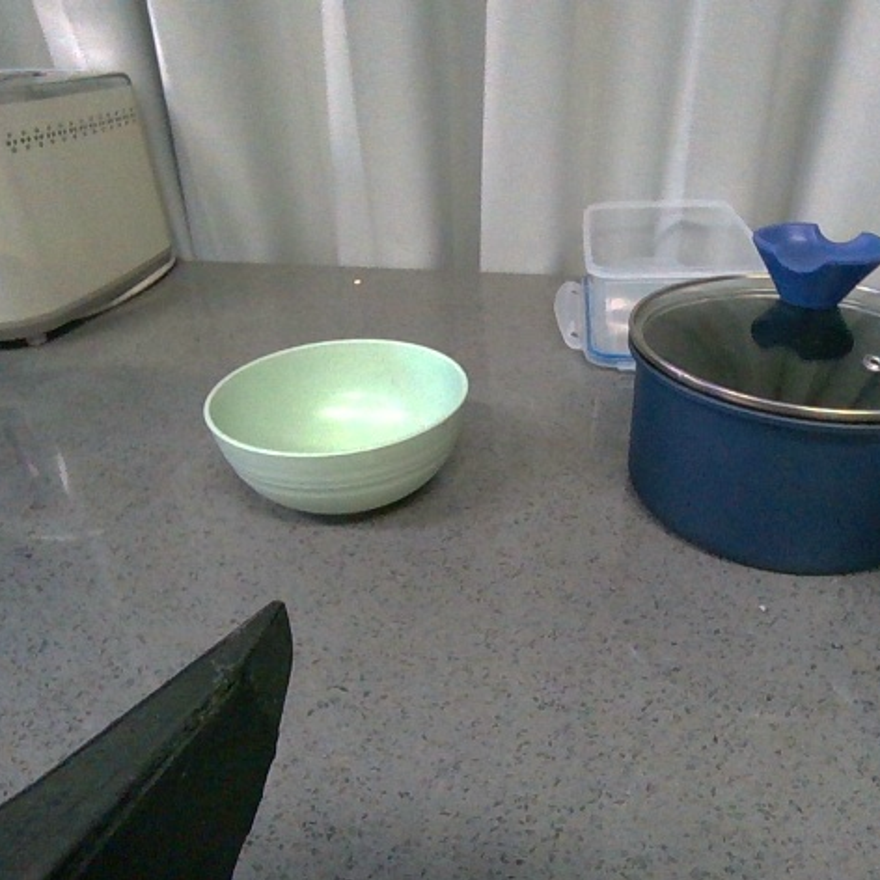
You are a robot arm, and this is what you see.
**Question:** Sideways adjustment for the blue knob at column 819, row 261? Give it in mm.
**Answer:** For the blue knob at column 819, row 261: 123 mm right.

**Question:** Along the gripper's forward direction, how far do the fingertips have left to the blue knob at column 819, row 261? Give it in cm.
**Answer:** The blue knob at column 819, row 261 is 25.1 cm ahead.

